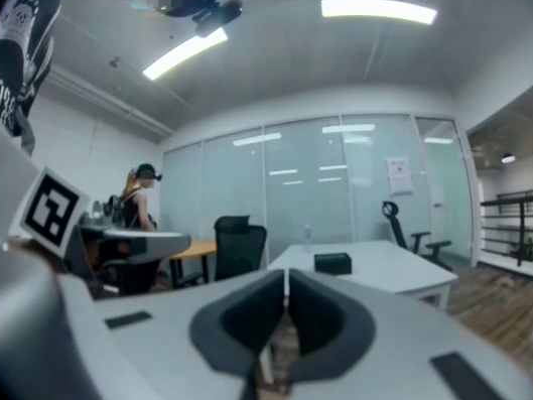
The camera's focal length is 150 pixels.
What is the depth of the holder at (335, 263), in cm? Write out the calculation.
Physical span ≈ 19.6 cm
Edges: (314, 263), (351, 263)
Apparent span = 351 − 314 = 37 px
Distance = focal length × physical span / apparent span = 150 × 19.6 / 37 = 79.5 cm
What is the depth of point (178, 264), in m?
1.697
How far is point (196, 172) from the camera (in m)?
2.291
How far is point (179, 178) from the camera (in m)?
2.376
